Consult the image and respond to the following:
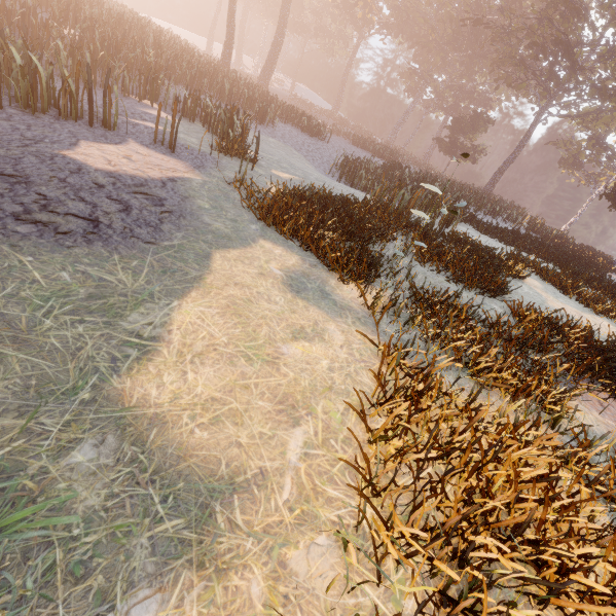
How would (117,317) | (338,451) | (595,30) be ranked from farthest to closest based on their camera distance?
1. (595,30)
2. (117,317)
3. (338,451)

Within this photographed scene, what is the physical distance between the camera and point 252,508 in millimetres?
2040

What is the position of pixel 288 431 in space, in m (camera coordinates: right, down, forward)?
(-0.16, 0.99, 2.62)

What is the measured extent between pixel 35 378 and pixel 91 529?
1130 millimetres

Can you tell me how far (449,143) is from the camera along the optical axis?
3768cm

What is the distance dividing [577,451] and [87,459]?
4568mm

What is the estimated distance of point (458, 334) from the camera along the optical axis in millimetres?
5047

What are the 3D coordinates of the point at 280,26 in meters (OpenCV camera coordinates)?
(-2.96, -29.89, 35.45)

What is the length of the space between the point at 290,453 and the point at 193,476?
0.72m

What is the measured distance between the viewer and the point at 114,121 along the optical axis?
7786mm

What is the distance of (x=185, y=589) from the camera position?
161cm

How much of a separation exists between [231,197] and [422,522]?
638cm

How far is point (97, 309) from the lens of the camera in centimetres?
295

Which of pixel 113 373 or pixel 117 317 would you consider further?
pixel 117 317

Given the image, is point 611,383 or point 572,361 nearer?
point 611,383

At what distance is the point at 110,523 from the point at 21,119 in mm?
7844

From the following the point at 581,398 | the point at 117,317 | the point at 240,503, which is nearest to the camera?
the point at 240,503

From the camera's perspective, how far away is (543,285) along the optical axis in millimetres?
10711

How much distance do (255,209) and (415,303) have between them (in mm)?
3684

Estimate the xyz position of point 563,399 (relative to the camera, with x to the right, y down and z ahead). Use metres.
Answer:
(3.56, 1.28, 4.62)

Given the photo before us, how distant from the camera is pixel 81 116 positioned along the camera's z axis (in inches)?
306

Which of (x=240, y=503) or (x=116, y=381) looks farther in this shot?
(x=116, y=381)

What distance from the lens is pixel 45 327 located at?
2589 millimetres
